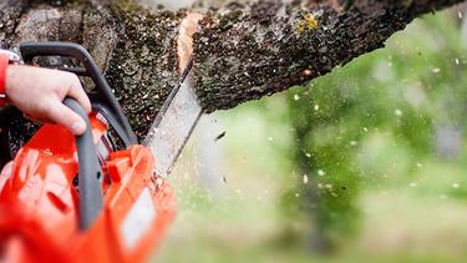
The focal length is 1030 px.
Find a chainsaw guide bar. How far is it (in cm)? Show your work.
Position in the image: (174, 124)
Edges: (156, 173), (192, 62)
Size in the image = √((192 − 156)² + (173 − 62)²) = 117 px
Real size ≈ 17.6 cm
Distance from the camera = focal length × real size / size in the image = 1030 × 17.6 / 117 = 154.9 cm
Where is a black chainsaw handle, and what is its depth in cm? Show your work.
Position in the image: (87, 171)
Edges: (75, 100), (90, 226)
Size in the image = √((90 − 75)² + (226 − 100)²) = 127 px
Real size ≈ 14.2 cm
Distance from the camera = focal length × real size / size in the image = 1030 × 14.2 / 127 = 115.2 cm
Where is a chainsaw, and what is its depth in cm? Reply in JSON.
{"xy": [86, 175], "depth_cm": 115.9}
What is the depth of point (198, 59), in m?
1.493
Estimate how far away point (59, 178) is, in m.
1.199
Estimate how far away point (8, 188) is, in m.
1.210
